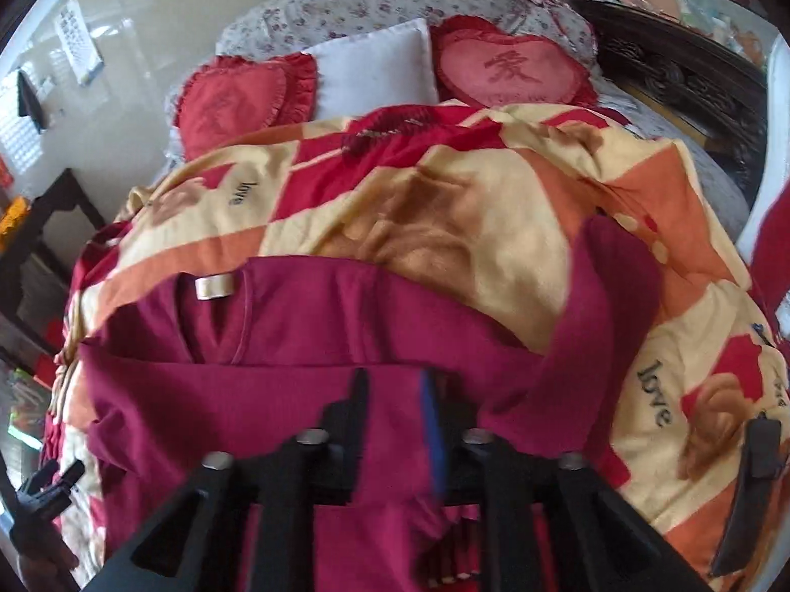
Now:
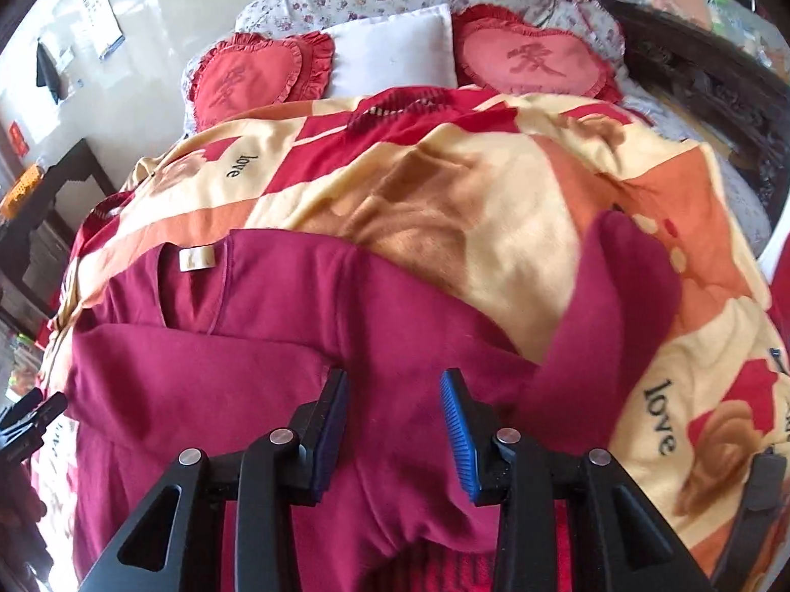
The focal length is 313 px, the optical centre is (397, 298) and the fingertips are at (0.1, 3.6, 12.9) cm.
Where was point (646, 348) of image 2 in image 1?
[635, 335]
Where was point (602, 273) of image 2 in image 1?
[590, 273]
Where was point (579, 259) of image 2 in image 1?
[569, 263]
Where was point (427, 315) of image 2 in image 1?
[446, 324]
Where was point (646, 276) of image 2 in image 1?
[629, 273]
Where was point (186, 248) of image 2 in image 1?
[202, 277]
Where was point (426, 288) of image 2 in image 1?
[443, 301]
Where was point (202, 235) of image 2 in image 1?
[215, 263]
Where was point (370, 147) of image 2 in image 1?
[371, 171]
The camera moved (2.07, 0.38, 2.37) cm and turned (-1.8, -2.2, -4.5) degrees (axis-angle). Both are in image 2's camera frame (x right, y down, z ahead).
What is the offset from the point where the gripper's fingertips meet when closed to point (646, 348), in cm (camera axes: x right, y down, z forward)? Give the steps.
Match in image 1: (635, 335)
Lens distortion: too large to triangulate
Depth ≈ 15.8 cm
Right of the camera ≈ 16.7 cm
Down from the camera ≈ 3.3 cm
Offset = (right, down, depth) - fingertips = (16.7, 3.3, 15.8) - (0.1, 3.6, 12.9) = (16.6, -0.3, 2.9) cm
Between the fingers? no
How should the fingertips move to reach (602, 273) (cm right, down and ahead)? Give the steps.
Match in image 1: (590, 273)
Lens distortion: too large to triangulate
Depth ≈ 16.1 cm
Right of the camera ≈ 12.6 cm
Down from the camera ≈ -1.5 cm
Offset = (right, down, depth) - fingertips = (12.6, -1.5, 16.1) - (0.1, 3.6, 12.9) = (12.5, -5.1, 3.2) cm
Between the fingers? no
